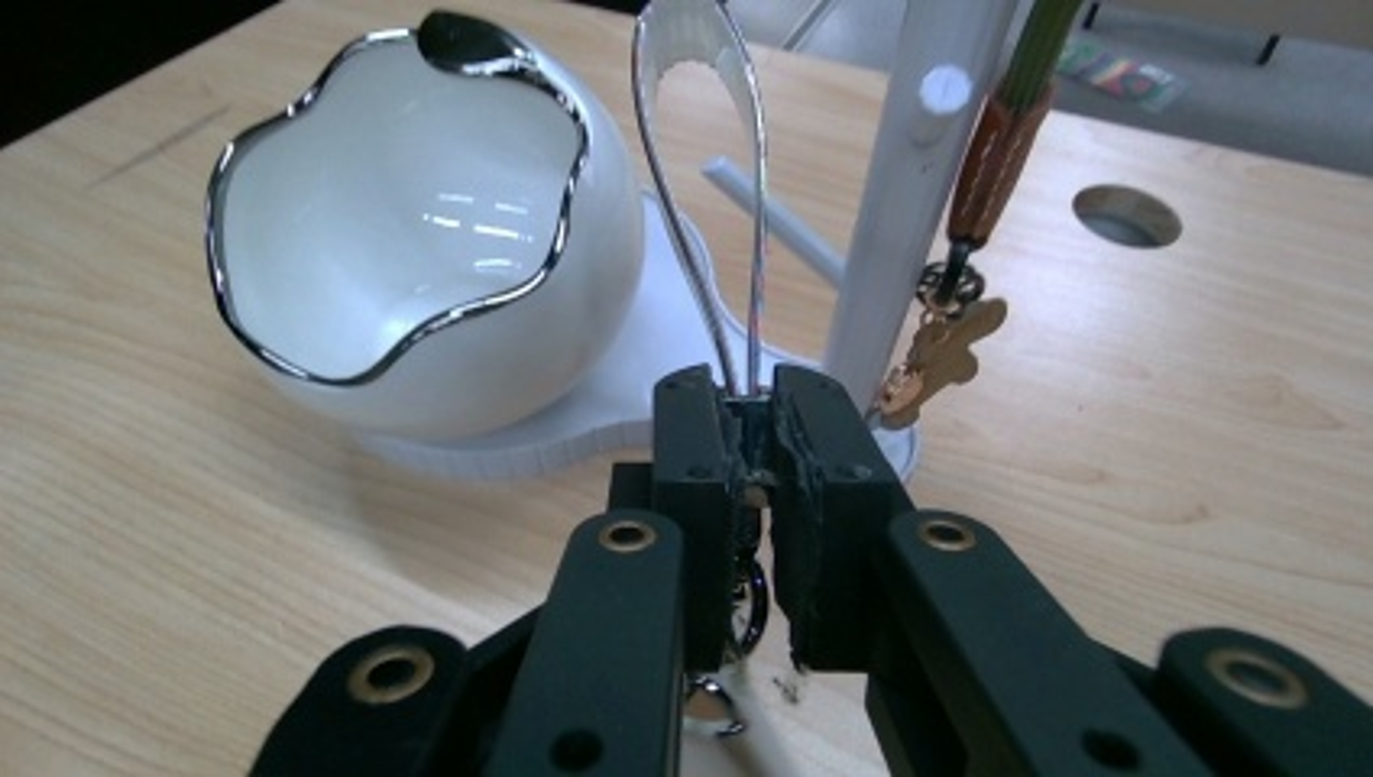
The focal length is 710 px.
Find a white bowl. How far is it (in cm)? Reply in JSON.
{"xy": [425, 215], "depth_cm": 26.1}
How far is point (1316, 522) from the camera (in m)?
0.237
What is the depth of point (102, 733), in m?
0.196
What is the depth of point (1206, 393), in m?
0.272
